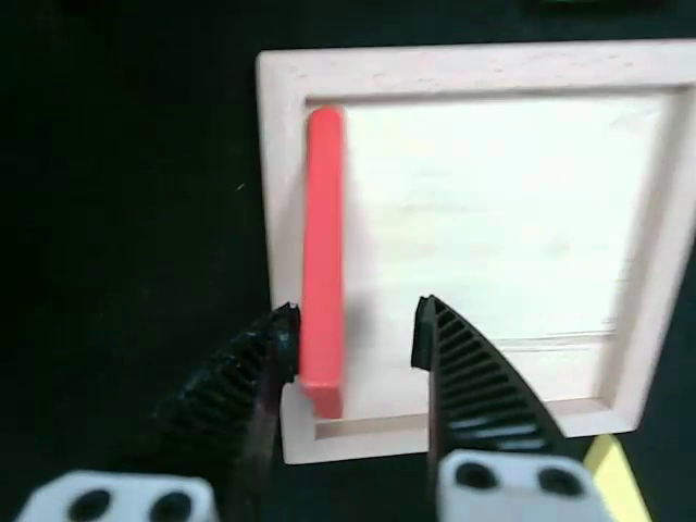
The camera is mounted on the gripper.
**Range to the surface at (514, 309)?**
15.3 cm

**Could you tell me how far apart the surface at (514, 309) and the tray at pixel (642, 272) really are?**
3.9 cm

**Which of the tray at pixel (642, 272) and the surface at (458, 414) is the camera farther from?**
the tray at pixel (642, 272)

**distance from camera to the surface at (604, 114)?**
13.2 cm

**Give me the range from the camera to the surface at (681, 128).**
13.3 cm

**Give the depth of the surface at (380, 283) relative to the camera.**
14.2 cm

